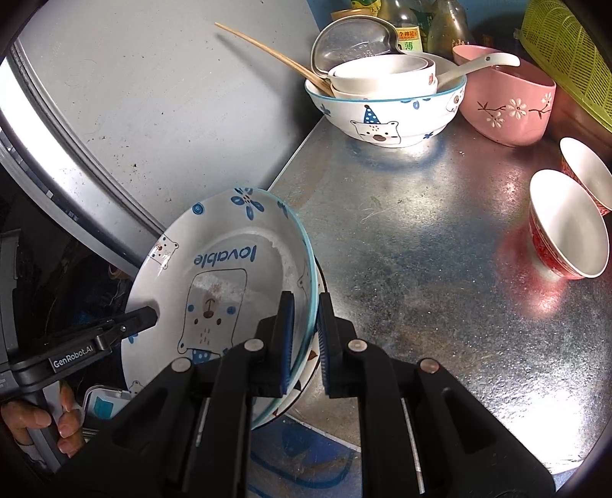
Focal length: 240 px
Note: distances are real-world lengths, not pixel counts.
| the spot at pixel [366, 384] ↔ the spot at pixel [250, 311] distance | 10.4 centimeters. |
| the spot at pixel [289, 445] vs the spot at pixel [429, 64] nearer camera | The spot at pixel [289, 445]. |
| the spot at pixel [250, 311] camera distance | 14.9 centimeters. |
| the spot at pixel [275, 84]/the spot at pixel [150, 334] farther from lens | The spot at pixel [275, 84]. |
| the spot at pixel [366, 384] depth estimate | 5.9 centimeters. |
